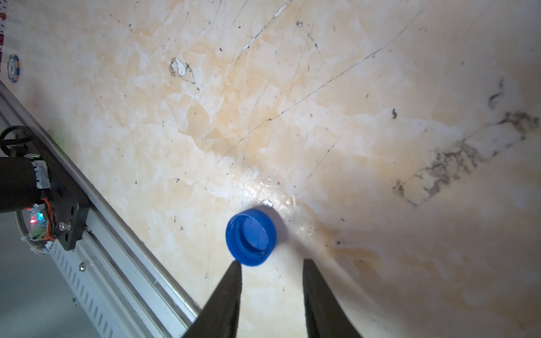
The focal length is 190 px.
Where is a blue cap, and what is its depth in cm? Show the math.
Location: (251, 237)
Opposite edges: (228, 248), (275, 228)
Size in pixels = sqrt((275 - 228)^2 + (248 - 228)^2) = 51 px
True size ≈ 3.4 cm
Depth = focal length * true size / size in pixels = 190 * 3.4 / 51 = 12.7 cm
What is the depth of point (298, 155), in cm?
11.8
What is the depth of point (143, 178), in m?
0.180
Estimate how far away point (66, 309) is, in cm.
25.3
